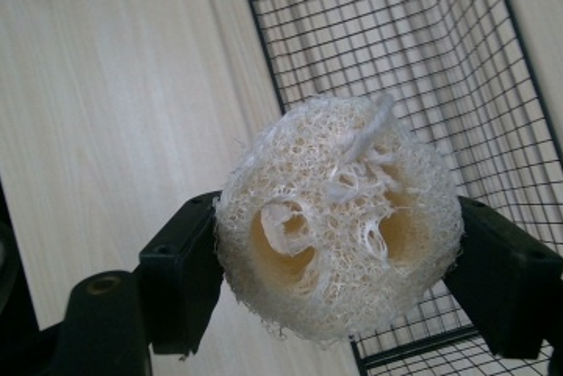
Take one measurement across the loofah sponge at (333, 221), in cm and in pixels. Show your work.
True span ~ 5.3 cm
Opposite edges: (241, 299), (425, 145)
Span in pixels = sqrt((425 - 241)**2 + (299 - 145)**2) = 240 px
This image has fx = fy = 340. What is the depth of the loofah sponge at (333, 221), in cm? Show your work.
Distance from the camera = focal length * true span / span in pixels = 340 * 5.3 / 240 = 7.5 cm
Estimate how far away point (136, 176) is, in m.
0.279
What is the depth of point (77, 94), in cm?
28.5
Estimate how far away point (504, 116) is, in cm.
26.9
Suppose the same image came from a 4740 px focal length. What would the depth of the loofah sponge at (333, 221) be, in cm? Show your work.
Distance from the camera = focal length * true span / span in pixels = 4740 * 5.3 / 240 = 104.7 cm
